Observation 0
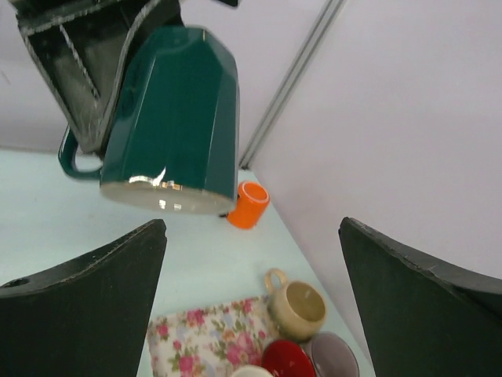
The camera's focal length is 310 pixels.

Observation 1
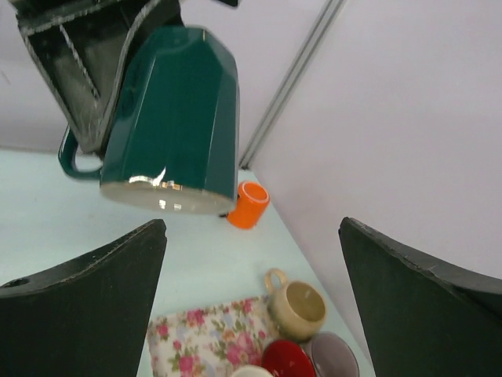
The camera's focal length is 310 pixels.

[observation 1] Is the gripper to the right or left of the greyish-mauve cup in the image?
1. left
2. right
1
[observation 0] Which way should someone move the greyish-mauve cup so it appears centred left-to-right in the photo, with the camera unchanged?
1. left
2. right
1
